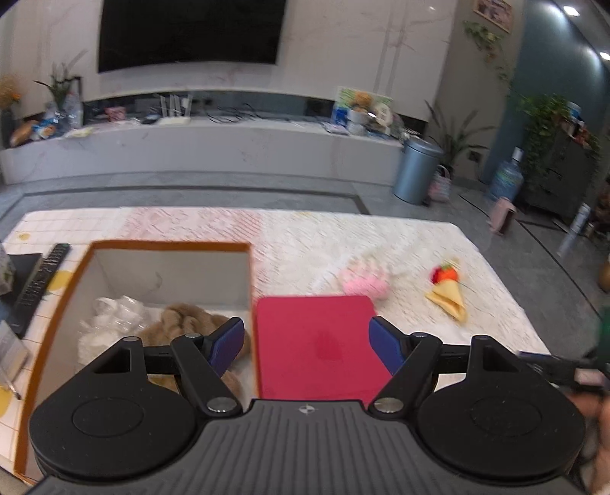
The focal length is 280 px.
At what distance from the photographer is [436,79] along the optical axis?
1612 mm

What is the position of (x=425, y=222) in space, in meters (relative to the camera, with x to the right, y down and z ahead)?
(0.304, -0.081, 0.681)

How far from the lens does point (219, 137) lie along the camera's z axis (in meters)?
1.50

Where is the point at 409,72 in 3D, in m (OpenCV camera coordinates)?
(0.706, -1.244, 1.575)

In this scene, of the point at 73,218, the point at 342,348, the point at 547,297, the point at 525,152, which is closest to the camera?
the point at 342,348

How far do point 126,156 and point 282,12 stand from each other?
1.26 m

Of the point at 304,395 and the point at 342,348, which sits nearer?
the point at 304,395

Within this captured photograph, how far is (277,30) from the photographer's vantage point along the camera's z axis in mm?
1251

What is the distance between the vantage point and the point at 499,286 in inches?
20.35

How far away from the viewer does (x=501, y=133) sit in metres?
1.92

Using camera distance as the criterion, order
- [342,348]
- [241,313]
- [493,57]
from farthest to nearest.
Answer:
[493,57], [241,313], [342,348]

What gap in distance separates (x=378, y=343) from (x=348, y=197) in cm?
154.4

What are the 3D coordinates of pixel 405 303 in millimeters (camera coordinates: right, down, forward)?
(163, 81, 449)

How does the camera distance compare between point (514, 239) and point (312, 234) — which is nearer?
point (312, 234)

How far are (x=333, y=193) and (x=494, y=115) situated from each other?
1661mm

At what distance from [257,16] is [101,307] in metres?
1.67

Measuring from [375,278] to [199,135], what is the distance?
145.9cm

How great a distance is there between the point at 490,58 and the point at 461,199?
48.75 inches

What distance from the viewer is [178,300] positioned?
1.171ft

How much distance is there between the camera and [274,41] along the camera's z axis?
50.85 inches

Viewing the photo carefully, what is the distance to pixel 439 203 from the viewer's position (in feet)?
5.92

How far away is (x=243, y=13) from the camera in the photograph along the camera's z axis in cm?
114.5

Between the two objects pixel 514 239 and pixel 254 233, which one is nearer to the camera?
pixel 254 233
